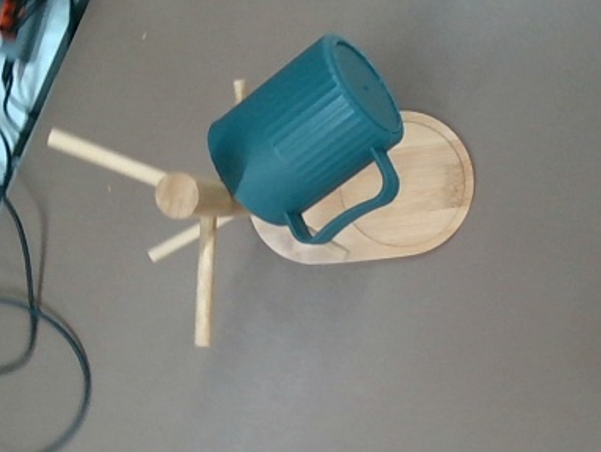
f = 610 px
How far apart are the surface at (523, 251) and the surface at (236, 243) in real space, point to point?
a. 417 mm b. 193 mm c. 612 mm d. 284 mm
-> d.
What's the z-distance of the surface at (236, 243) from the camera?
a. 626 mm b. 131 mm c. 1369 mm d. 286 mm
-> a.
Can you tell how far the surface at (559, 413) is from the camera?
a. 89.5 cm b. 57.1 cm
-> b.
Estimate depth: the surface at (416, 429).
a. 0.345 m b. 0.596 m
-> b.
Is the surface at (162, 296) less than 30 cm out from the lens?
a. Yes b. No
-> b.
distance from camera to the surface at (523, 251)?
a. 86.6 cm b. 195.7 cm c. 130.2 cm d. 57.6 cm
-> d.
